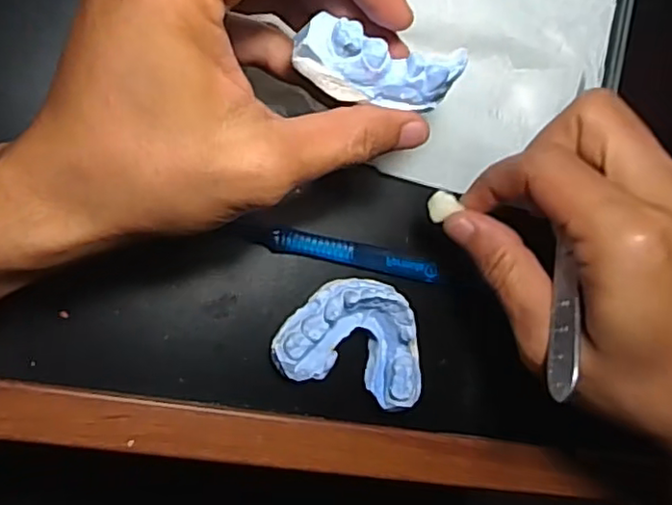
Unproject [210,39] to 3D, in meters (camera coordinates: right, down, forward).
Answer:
(-0.035, -0.059, 0.176)

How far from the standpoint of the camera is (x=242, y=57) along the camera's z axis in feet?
0.760

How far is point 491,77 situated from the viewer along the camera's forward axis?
11.75 inches

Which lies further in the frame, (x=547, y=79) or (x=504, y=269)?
(x=547, y=79)

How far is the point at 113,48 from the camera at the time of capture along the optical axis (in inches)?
6.75

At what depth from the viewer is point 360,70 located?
0.205 meters

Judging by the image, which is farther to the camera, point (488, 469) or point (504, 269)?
point (488, 469)

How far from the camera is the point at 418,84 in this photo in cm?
21.4

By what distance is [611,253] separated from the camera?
0.204 m

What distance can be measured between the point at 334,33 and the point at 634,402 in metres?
0.161

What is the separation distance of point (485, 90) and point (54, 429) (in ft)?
0.797

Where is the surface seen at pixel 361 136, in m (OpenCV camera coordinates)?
(0.008, -0.038, 0.208)

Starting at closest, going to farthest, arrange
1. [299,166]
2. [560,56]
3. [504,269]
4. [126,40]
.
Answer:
[126,40], [299,166], [504,269], [560,56]

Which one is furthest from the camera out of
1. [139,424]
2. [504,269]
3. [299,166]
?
[139,424]

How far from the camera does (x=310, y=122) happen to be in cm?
20.5

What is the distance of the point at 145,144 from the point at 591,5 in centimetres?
24.0

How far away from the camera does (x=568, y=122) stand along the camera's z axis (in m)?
0.237

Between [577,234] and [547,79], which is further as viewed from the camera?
[547,79]

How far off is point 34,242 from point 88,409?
0.339 feet

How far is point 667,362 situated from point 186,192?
0.165 m

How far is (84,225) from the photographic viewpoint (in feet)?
0.626

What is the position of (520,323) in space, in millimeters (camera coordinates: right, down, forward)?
(70, 27, 238)

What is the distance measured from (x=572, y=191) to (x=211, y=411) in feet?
0.575
